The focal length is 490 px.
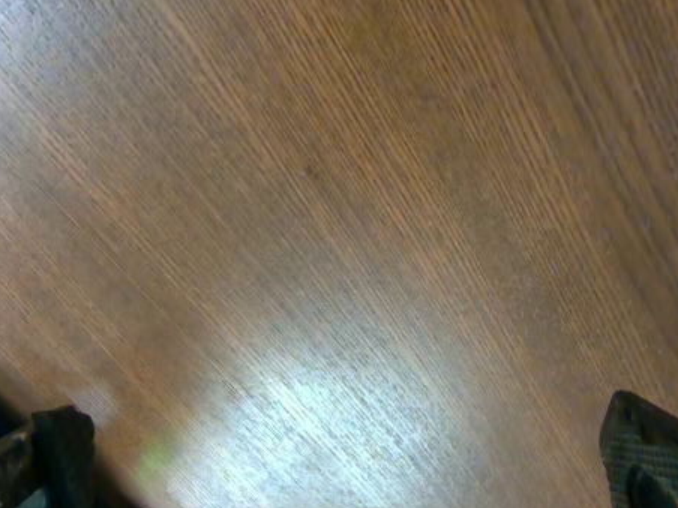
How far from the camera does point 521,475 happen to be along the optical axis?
0.260m

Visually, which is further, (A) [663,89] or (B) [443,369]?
(B) [443,369]

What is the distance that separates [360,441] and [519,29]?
0.207 metres

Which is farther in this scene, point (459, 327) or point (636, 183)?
point (459, 327)

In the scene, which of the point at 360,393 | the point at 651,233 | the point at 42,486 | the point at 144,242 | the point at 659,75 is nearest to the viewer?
the point at 42,486

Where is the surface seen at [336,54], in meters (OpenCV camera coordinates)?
(-0.001, -0.074, 0.181)

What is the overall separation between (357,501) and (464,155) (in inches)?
8.14

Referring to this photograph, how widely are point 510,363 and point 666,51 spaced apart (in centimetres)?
14.1

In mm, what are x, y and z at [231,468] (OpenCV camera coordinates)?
(-62, 124, 279)

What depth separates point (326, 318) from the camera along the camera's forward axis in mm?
229

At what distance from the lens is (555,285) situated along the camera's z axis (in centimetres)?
21.2

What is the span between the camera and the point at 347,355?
237mm

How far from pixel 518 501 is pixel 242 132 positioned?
0.243 m

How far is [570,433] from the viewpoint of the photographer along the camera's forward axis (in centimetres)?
24.5

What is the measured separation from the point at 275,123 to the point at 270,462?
0.188 metres

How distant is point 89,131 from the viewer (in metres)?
0.201

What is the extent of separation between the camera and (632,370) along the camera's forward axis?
0.226 meters

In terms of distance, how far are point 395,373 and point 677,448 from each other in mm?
174

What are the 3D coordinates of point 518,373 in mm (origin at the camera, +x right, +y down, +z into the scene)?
(86, 58, 233)

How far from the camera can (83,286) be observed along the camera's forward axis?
23.5cm

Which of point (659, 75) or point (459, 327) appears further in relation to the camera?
point (459, 327)

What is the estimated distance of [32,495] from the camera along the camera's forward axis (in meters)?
0.071

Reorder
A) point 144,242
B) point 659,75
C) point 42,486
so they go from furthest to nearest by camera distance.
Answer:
point 144,242, point 659,75, point 42,486
